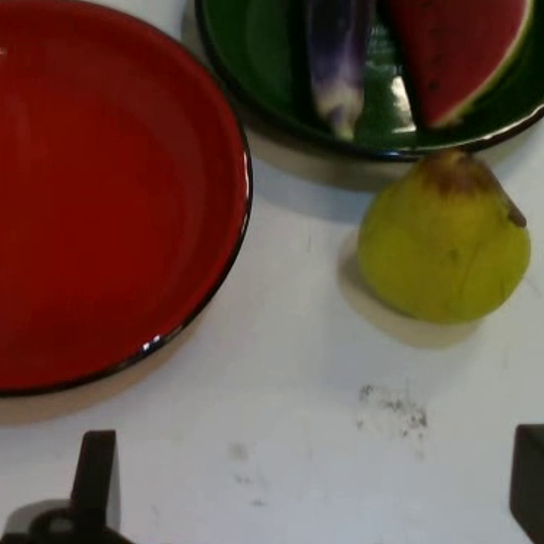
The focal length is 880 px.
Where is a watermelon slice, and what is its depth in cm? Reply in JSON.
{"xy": [458, 3], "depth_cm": 50.9}
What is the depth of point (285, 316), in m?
0.466
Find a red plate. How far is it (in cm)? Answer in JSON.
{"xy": [16, 189], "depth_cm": 49.9}
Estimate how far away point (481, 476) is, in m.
0.427
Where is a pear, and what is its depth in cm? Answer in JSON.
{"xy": [445, 242], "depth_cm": 40.7}
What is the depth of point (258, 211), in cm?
49.5
